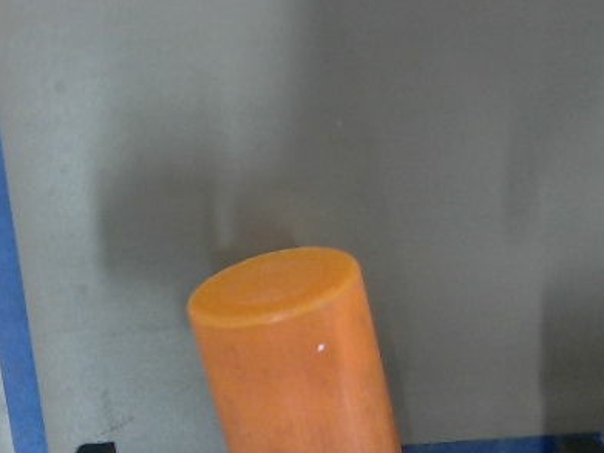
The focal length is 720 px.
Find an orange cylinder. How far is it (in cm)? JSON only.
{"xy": [281, 323], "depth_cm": 16.8}
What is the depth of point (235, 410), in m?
0.17
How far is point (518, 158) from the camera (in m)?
0.20
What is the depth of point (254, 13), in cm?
19.0
